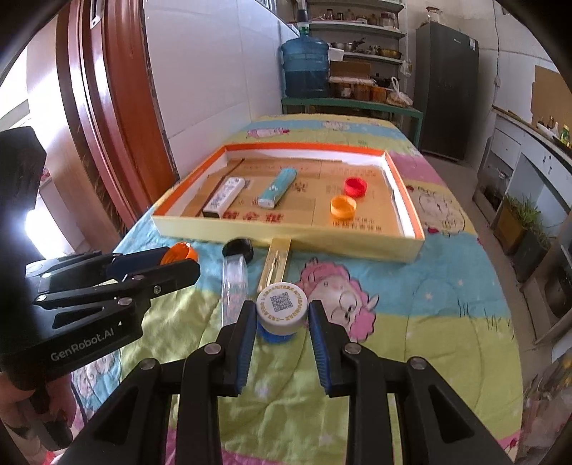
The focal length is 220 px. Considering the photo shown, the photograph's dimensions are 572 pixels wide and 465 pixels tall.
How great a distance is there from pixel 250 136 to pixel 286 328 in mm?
537

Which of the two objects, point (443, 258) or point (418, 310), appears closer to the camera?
point (418, 310)

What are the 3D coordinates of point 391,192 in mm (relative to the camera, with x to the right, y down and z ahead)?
(151, -80, 275)

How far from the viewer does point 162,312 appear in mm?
175

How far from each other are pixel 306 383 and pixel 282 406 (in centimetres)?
2.3

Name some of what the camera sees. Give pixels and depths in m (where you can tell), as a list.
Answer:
- black cap (239, 248): 0.208 m
- cartoon quilt (411, 340): 0.143 m
- tray (287, 229): 0.199 m
- blue cap (276, 338)
- QR code (282, 307): 0.118 m

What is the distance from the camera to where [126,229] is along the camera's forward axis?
0.45 meters

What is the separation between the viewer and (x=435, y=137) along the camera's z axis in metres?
1.59

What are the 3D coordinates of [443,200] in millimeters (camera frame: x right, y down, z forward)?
(251, -78, 272)

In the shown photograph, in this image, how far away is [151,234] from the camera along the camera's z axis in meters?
0.26

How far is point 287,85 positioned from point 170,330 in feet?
4.37

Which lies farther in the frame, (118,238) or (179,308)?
(118,238)

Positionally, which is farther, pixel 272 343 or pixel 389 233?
pixel 389 233

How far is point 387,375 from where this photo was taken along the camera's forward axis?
65mm

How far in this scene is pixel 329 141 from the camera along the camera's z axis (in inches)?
17.63

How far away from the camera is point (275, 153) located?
37.3 centimetres

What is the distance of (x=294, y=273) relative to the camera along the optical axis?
0.20 metres

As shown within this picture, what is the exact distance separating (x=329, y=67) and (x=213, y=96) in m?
0.93
